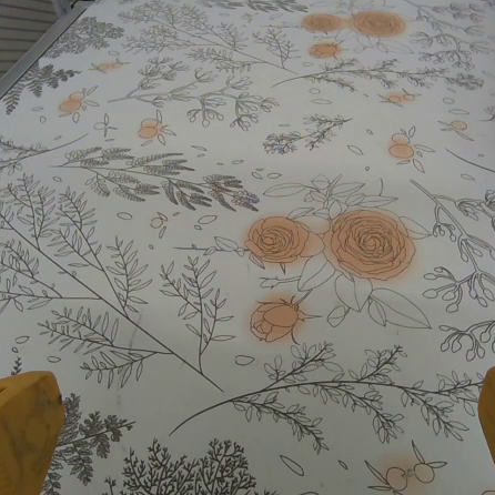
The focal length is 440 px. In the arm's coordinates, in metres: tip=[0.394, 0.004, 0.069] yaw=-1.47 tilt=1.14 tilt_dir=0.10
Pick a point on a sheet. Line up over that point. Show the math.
Sheet: pixel (269, 209)
Where the gripper would land: (270, 460)
Error right in the image ~ 0.001 m
Error up in the image ~ 0.109 m
Image right, in the arm's axes = (cos(yaw), sin(yaw)) = (cos(-1.47), sin(-1.47)) = (0.101, -0.995)
Image up, in the arm's axes = (-sin(yaw), cos(yaw)) = (0.995, 0.101)
Move = error right * image right + error up * image up = 0.001 * (0.101, -0.995) + 0.109 * (0.995, 0.101) = (0.109, 0.010) m
Target = tip + move = (0.394, 0.004) + (0.109, 0.010) = (0.503, 0.014) m
Distance to move = sqrt(0.109**2 + 0.010**2) = 0.109 m
Lined up already (within 0.02 m)? 0.109 >= 0.02, so no
